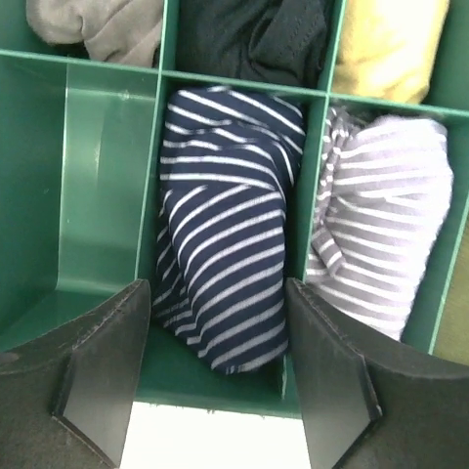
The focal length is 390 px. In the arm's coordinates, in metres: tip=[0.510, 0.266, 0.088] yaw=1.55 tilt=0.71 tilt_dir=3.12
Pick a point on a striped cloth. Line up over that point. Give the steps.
Striped cloth: pixel (232, 151)
Spot straight below the gripper: (216, 288)
Error right in the picture ≈ 0.006 m
Error up in the picture ≈ 0.051 m
Picture right, in the arm's axes = (cos(yaw), sin(yaw)) = (cos(1.55), sin(1.55)) = (0.021, 1.000)
Picture up, in the arm's axes = (-sin(yaw), cos(yaw)) = (-1.000, 0.021)
Move = error right × picture right + error up × picture up = 0.006 × (0.021, 1.000) + 0.051 × (-1.000, 0.021) = (-0.051, 0.007) m
New position = tip + move = (0.510, 0.266) + (-0.051, 0.007) = (0.459, 0.273) m
Length of the move = √((-0.051)² + 0.007²) = 0.051 m
Lined up before moving (within 0.02 m)? 0.051 ≥ 0.02, so no
